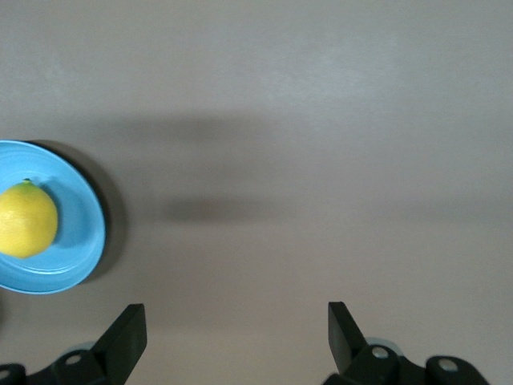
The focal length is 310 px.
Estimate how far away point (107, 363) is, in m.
0.111
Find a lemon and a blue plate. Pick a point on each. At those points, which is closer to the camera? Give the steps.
Lemon: at (27, 220), depth ≈ 33.8 cm
Blue plate: at (83, 240), depth ≈ 39.6 cm
Comparison: 33.8 < 39.6
Closer to the camera: lemon
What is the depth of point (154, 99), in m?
0.355
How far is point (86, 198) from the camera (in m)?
0.379
